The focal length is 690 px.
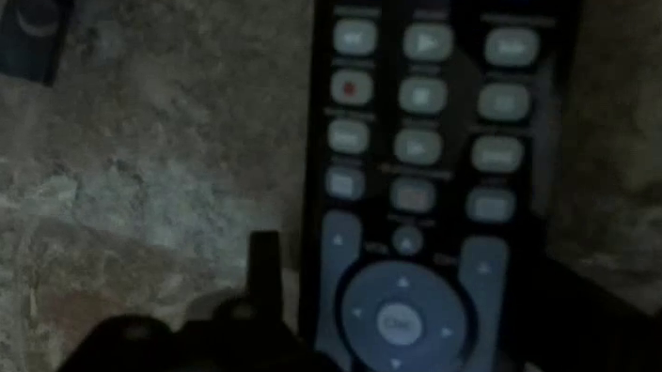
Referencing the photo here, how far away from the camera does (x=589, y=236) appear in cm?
15.7

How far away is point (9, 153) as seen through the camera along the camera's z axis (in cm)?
18.7

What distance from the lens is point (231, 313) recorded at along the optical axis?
0.123 meters

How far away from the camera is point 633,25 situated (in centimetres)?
14.3

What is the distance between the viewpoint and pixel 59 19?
0.528ft

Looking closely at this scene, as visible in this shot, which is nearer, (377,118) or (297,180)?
(377,118)

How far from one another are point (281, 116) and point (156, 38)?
0.037 metres

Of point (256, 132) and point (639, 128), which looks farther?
point (256, 132)

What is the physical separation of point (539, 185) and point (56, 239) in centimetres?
13.3

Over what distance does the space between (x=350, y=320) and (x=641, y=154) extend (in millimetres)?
69

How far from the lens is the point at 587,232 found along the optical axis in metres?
0.157

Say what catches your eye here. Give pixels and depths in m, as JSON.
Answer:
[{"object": "black remote", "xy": [440, 122], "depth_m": 0.130}]

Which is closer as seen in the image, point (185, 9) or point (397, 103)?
point (397, 103)

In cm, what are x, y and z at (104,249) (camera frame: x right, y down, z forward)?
(-6.4, 1.8, 18.9)

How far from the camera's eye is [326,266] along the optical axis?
14.3 centimetres

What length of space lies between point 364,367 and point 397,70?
0.203ft

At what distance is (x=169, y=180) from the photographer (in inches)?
7.00

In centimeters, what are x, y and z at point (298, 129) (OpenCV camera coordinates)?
(-0.8, -1.4, 16.5)
